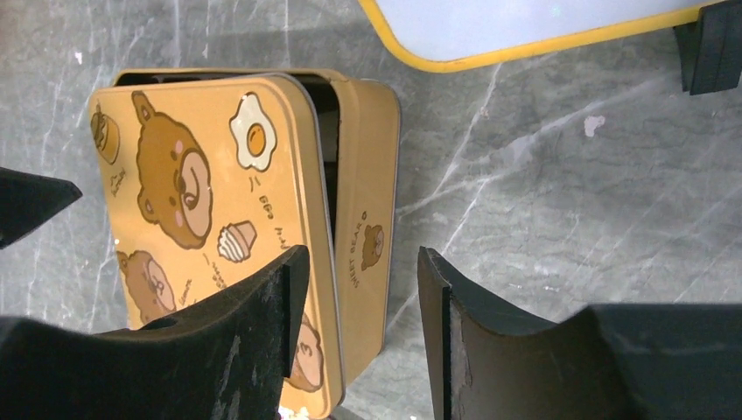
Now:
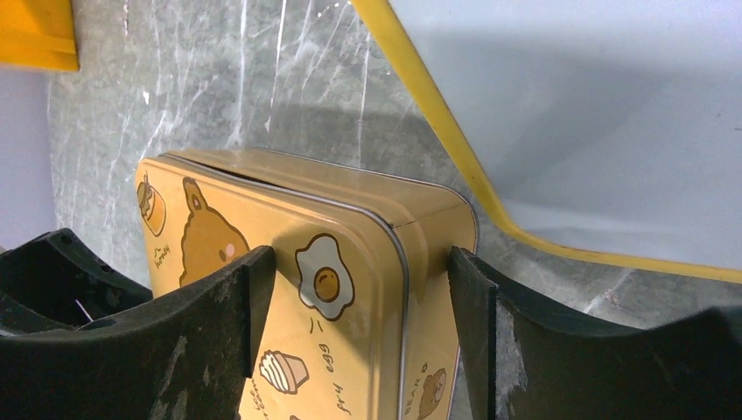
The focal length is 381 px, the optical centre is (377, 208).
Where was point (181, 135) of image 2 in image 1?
hidden
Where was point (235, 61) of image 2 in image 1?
[168, 1]
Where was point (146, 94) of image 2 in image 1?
[79, 54]
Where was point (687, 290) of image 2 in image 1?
[528, 91]
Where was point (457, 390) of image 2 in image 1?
[388, 233]
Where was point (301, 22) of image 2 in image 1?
out of view
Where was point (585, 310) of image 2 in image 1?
[469, 129]
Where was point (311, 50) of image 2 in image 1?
out of view
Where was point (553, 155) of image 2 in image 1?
out of view
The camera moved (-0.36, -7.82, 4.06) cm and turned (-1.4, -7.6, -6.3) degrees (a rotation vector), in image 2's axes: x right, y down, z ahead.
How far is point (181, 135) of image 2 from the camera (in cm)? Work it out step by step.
Match in image 1: hidden, so can't triangulate
Estimated depth ≈ 31.7 cm
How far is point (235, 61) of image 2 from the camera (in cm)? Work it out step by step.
Match in image 1: (168, 1)
Lens distortion: small
With the camera's turn undone = (168, 1) rotated by (1.4, 7.6, 6.3) degrees = (250, -17)
Disparity in y = -17 - 61 = -78 px
Pixels from centre = -17 - 208 = -225 px
Depth = (focal length × move down - pixels from centre × move ahead) / disparity = (381 × (-7.82) - (-225) × 4.06) / (-78) = (-2979.42 - (-913.5)) / (-78) = -2065.92 / (-78) = 26.5 cm
